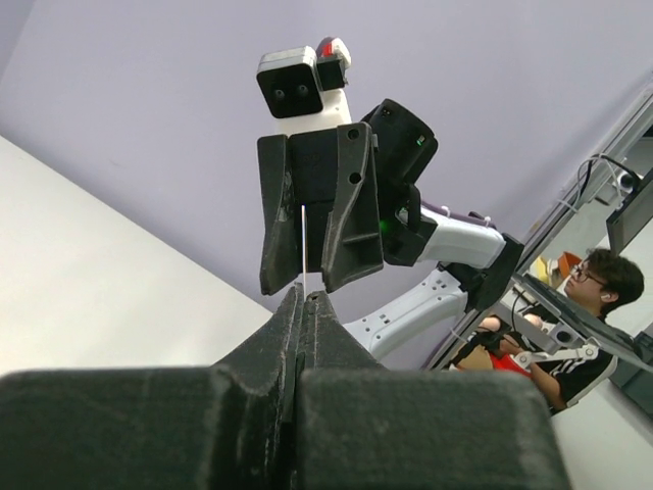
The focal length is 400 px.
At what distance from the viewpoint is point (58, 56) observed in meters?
0.758

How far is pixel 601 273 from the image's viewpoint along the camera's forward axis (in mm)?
1627

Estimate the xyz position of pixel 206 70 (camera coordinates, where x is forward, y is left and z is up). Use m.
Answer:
(0.748, 0.231, 0.337)

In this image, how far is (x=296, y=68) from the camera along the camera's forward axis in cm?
27.1

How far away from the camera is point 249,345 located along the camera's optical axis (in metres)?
0.092

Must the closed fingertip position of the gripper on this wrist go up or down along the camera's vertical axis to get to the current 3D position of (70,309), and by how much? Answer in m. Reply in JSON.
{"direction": "down", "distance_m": 0.059}

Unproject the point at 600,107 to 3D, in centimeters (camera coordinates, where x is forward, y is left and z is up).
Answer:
(69.6, -47.9, 25.1)

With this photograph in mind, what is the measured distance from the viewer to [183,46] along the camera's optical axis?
2.427 feet

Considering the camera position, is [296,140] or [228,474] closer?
[228,474]

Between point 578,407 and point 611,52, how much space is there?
7.749 feet

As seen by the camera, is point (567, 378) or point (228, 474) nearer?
point (228, 474)

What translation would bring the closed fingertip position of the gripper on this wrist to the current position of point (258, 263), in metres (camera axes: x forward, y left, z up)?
(0.691, 0.142, -0.010)

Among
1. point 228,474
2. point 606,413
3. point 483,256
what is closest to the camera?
point 228,474

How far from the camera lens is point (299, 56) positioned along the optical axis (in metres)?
0.274

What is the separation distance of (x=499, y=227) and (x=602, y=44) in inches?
13.68

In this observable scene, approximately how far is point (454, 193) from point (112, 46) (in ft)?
2.312

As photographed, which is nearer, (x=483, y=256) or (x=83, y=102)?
(x=483, y=256)

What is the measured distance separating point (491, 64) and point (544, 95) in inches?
4.29

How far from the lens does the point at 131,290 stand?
2.031 feet

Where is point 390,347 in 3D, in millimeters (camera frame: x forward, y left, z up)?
(566, -87, -138)

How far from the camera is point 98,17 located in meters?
0.735

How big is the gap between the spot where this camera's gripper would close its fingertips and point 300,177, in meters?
0.156

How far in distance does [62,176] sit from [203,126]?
301 mm

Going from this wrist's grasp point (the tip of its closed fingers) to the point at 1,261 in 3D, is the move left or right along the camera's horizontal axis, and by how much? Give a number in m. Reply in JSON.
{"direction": "left", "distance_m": 0.414}

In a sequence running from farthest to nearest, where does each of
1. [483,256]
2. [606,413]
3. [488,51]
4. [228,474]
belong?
[606,413] > [488,51] > [483,256] > [228,474]

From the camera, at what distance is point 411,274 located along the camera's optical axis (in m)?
0.830
